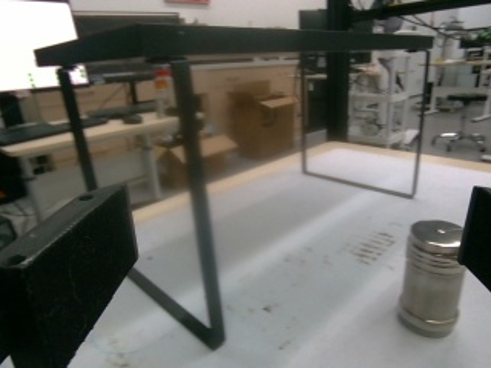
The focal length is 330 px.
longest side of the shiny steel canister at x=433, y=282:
8.4 cm.
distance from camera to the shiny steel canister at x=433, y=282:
22.9 cm.
